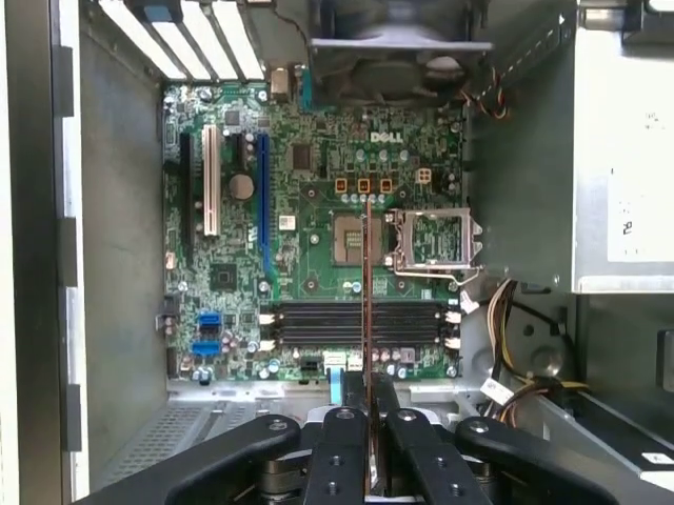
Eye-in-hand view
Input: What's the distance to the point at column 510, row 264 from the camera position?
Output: 275mm
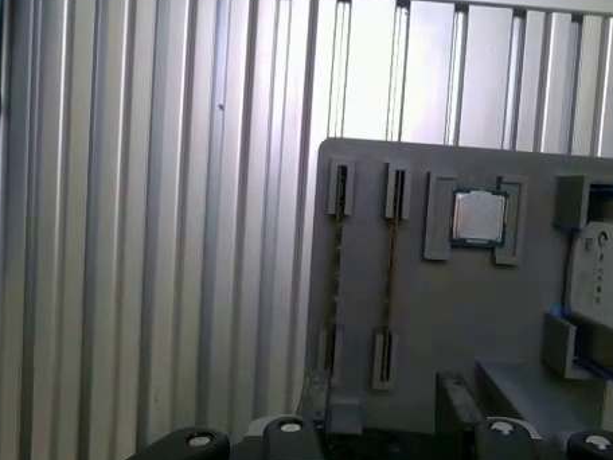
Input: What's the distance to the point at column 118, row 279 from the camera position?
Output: 366mm
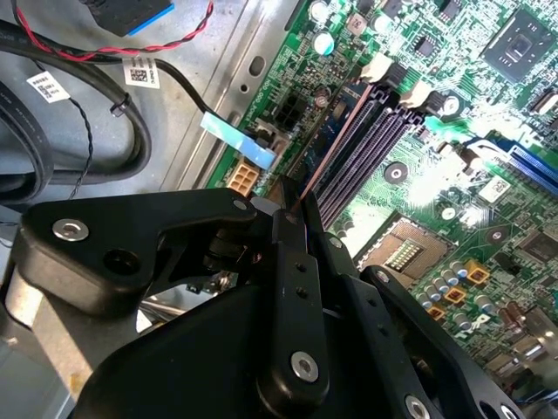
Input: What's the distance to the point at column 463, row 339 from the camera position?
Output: 241mm
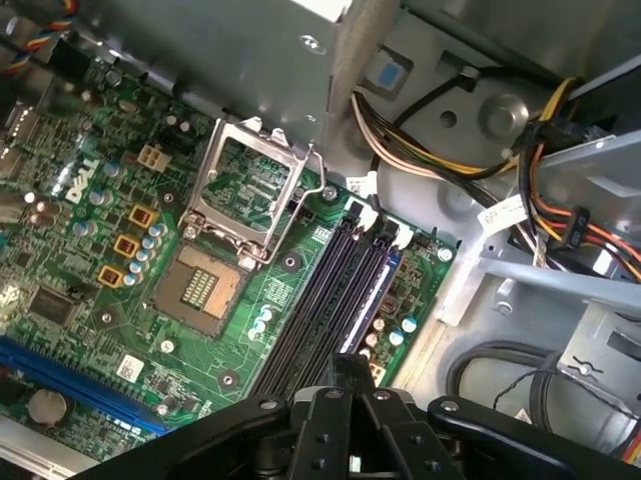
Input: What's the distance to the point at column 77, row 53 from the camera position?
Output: 203mm
